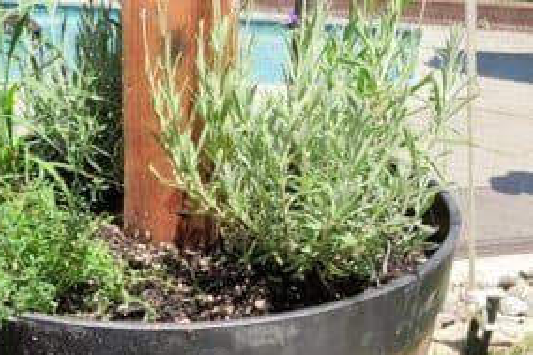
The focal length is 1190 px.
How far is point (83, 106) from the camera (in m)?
1.370
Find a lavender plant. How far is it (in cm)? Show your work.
Location: (314, 132)
Edges: (190, 211), (453, 46)
Span in the image = √((453 - 190)² + (211 - 46)²) = 310 px
Physical span ≈ 30.4 cm
Distance from the camera = focal length · physical span / span in the image = 1190 · 30.4 / 310 = 116.7 cm
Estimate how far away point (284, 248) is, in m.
1.159
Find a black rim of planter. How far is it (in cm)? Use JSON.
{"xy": [177, 348], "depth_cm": 103.4}
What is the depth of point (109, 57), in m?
1.400
